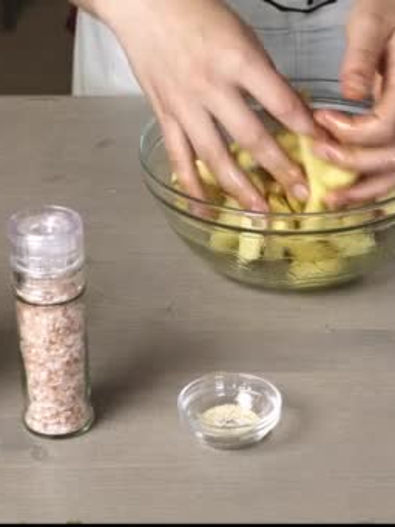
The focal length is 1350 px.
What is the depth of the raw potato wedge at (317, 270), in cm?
107.4
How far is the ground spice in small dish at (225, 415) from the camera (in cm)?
94.2
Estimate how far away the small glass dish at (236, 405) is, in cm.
95.3
